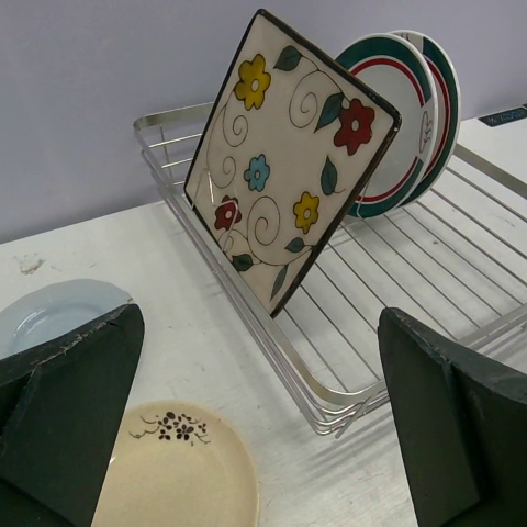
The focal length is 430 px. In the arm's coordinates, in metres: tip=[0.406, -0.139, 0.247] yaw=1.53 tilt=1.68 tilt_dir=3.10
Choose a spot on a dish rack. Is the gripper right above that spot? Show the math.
Dish rack: pixel (483, 255)
Where the gripper would land: (260, 518)
Gap right in the picture ≈ 0.256 m
Gap up in the picture ≈ 0.279 m
Picture right, in the arm's axes = (cos(yaw), sin(yaw)) = (cos(1.53), sin(1.53)) = (0.041, 0.999)
Picture up, in the arm's axes = (-sin(yaw), cos(yaw)) = (-0.999, 0.041)
Move = gap right · picture right + gap up · picture up = 0.256 · (0.041, 0.999) + 0.279 · (-0.999, 0.041) = (-0.268, 0.267) m
Goal = tip + move = (0.406, -0.139) + (-0.268, 0.267) = (0.138, 0.128) m
Length of the move = √((-0.268)² + 0.267²) = 0.378 m
Lined up (within 0.02 m)? 0.378 ≥ 0.02, so no
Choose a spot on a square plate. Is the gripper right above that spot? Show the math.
Square plate: pixel (298, 134)
Where the gripper would land: (260, 518)
Gap right in the picture ≈ 0.026 m
Gap up in the picture ≈ 0.248 m
Picture right, in the arm's axes = (cos(yaw), sin(yaw)) = (cos(1.53), sin(1.53)) = (0.041, 0.999)
Picture up, in the arm's axes = (-sin(yaw), cos(yaw)) = (-0.999, 0.041)
Move = gap right · picture right + gap up · picture up = 0.026 · (0.041, 0.999) + 0.248 · (-0.999, 0.041) = (-0.247, 0.036) m
Goal = tip + move = (0.406, -0.139) + (-0.247, 0.036) = (0.159, -0.103) m
Length of the move = √((-0.247)² + 0.036²) = 0.250 m
Lined up (within 0.02 m)? 0.250 ≥ 0.02, so no
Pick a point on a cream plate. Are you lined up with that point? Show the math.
Cream plate: pixel (180, 471)
Where the gripper would land: (260, 518)
Gap right in the picture ≈ -0.062 m
Gap up in the picture ≈ 0.031 m
Picture right, in the arm's axes = (cos(yaw), sin(yaw)) = (cos(1.53), sin(1.53)) = (0.041, 0.999)
Picture up, in the arm's axes = (-sin(yaw), cos(yaw)) = (-0.999, 0.041)
Move = gap right · picture right + gap up · picture up = -0.062 · (0.041, 0.999) + 0.031 · (-0.999, 0.041) = (-0.034, -0.061) m
Goal = tip + move = (0.406, -0.139) + (-0.034, -0.061) = (0.372, -0.200) m
Length of the move = √((-0.034)² + (-0.061)²) = 0.070 m
Lined up (within 0.02 m)? 0.070 ≥ 0.02, so no
